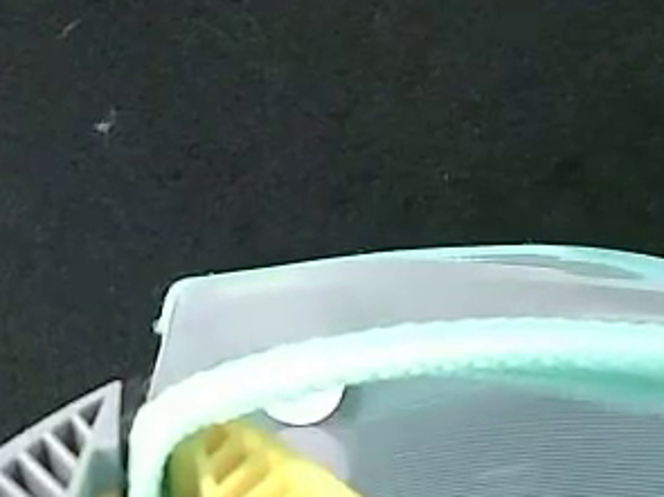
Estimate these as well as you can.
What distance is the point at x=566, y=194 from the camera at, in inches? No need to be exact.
11
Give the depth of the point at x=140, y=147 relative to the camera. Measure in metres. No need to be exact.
0.30
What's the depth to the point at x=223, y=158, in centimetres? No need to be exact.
29
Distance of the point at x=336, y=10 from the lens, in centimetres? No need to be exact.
31
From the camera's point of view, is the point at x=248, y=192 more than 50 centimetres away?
no
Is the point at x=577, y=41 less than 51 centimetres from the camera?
yes
